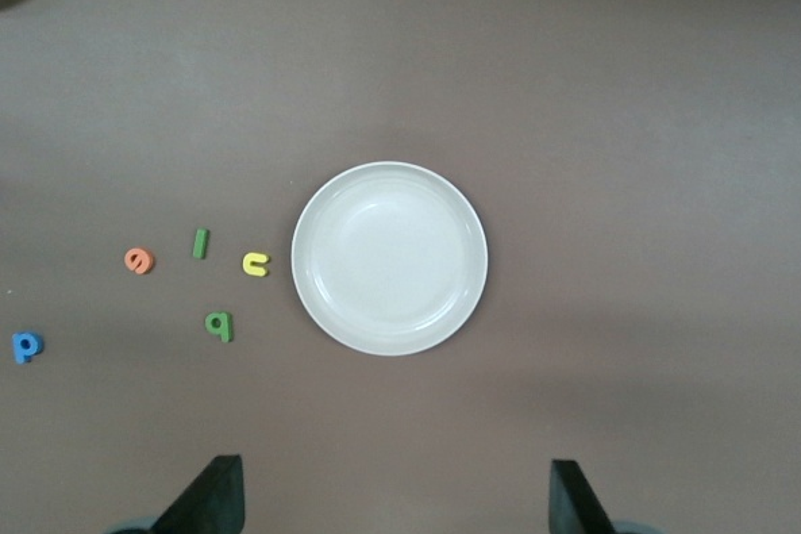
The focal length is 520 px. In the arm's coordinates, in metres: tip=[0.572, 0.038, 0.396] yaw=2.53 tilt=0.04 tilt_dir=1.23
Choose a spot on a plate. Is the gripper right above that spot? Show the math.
Plate: pixel (388, 248)
Going straight down, the gripper lands at: (417, 278)
Error right in the picture ≈ -0.030 m
Error up in the picture ≈ 0.032 m
Picture right, in the arm's axes = (cos(yaw), sin(yaw)) = (cos(2.53), sin(2.53)) = (-0.819, 0.574)
Picture up, in the arm's axes = (-sin(yaw), cos(yaw)) = (-0.574, -0.819)
Move = error right × picture right + error up × picture up = -0.030 × (-0.819, 0.574) + 0.032 × (-0.574, -0.819) = (0.006, -0.043) m
Goal = tip + move = (0.572, 0.038) + (0.006, -0.043) = (0.578, -0.005) m
Distance to move = √(0.006² + (-0.043)²) = 0.043 m
Lined up (within 0.02 m)? 0.043 ≥ 0.02, so no
